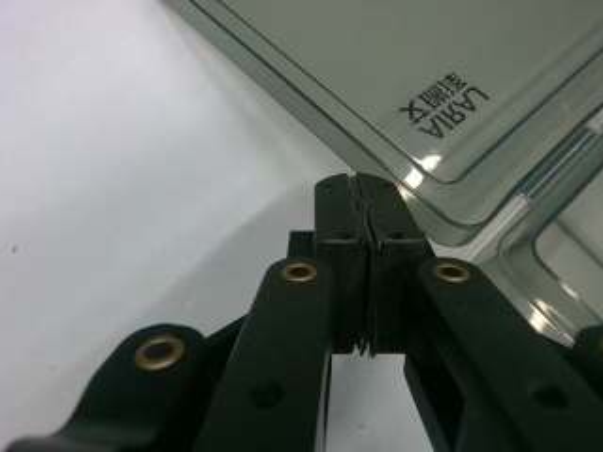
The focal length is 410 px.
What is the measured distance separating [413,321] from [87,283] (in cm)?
8.2

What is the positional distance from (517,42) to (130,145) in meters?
0.145

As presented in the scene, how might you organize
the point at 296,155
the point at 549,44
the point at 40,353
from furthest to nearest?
the point at 549,44, the point at 296,155, the point at 40,353

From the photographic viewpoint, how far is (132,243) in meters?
0.112

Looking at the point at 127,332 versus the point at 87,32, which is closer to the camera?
the point at 127,332

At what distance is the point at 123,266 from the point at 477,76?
0.436ft

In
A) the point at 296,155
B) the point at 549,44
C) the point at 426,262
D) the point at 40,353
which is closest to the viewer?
the point at 426,262

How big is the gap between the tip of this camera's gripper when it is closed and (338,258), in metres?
0.029

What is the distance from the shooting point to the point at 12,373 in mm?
98

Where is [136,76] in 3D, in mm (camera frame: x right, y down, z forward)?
(-52, -47, 130)

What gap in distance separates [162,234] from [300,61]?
73mm

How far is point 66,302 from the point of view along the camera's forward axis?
0.343 feet

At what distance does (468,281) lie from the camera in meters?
0.073

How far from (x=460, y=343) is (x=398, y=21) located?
0.134 metres

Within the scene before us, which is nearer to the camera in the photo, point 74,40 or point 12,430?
point 12,430

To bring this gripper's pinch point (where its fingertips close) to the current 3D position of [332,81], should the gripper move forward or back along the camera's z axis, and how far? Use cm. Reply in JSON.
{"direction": "forward", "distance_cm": 2.5}

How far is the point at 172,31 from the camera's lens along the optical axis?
13.8 centimetres

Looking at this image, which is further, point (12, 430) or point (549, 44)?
point (549, 44)

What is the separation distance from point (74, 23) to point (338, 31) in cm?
8.7

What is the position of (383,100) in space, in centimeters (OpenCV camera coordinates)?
(2.8, -4.2, 13.6)

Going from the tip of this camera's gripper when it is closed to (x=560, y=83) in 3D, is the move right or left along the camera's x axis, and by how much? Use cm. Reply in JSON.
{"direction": "right", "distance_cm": 8.0}

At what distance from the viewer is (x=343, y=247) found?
0.083 metres

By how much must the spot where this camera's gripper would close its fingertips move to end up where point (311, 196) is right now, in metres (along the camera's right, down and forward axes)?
(-0.013, -0.015, 0.011)

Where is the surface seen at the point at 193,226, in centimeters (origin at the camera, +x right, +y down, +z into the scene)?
(-3.0, 0.0, 11.5)

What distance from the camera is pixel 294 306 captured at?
0.068 metres

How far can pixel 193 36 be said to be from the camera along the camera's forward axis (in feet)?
0.454

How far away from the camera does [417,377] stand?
7.7 cm
